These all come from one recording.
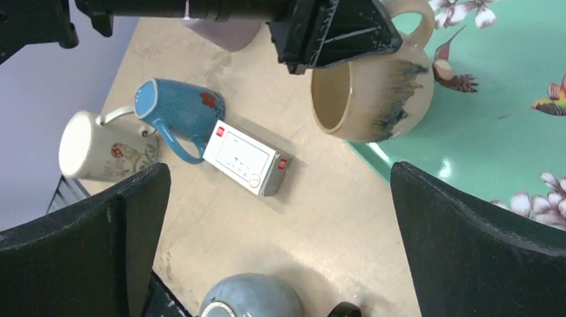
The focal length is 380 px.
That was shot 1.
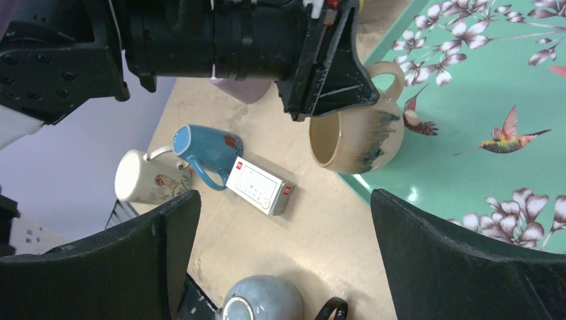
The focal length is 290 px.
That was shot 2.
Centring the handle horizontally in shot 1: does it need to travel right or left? left
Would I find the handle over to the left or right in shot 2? right
